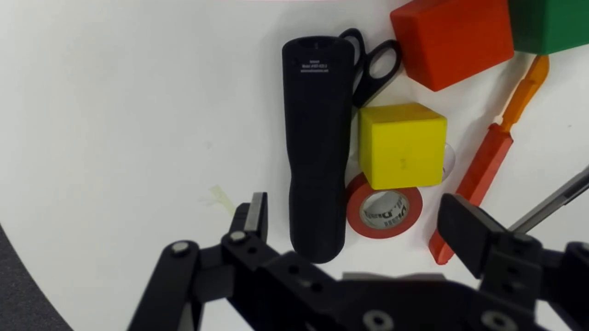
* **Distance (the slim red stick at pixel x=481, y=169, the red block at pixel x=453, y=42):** 0.13 metres
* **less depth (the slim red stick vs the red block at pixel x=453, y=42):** the red block
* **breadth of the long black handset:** 0.05 metres
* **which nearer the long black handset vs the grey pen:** the long black handset
